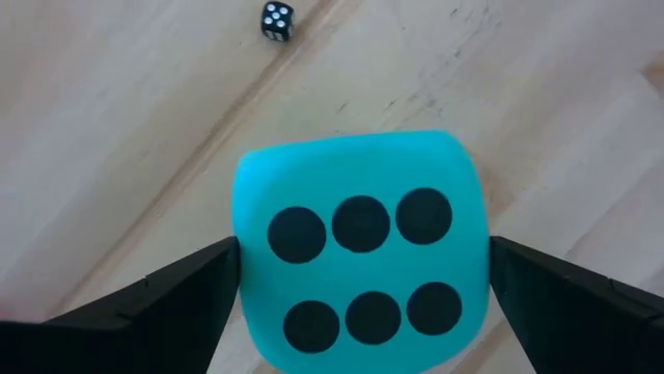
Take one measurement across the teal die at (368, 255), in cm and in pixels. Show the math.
True size ≈ 7.4 cm
Edges: (242, 266), (488, 245)
Size in pixels = √((488 − 242)² + (266 − 245)²) = 247 px
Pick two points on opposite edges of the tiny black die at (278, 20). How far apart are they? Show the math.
True size ≈ 1.4 cm
Edges: (261, 19), (292, 22)
Size in pixels = √((292 − 261)² + (22 − 19)²) = 31 px
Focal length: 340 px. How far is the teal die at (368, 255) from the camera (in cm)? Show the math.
Distance = focal length × true size ÷ size in pixels = 340 × 7.4 ÷ 247 = 10.2 cm
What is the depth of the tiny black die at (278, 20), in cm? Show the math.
Distance = focal length × true size ÷ size in pixels = 340 × 1.4 ÷ 31 = 15.4 cm
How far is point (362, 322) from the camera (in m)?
0.100
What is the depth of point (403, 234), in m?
0.098
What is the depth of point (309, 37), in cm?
16.8
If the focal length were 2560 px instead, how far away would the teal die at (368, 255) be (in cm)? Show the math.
Distance = focal length × true size ÷ size in pixels = 2560 × 7.4 ÷ 247 = 76.7 cm
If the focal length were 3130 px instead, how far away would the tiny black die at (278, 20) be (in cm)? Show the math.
Distance = focal length × true size ÷ size in pixels = 3130 × 1.4 ÷ 31 = 141.4 cm
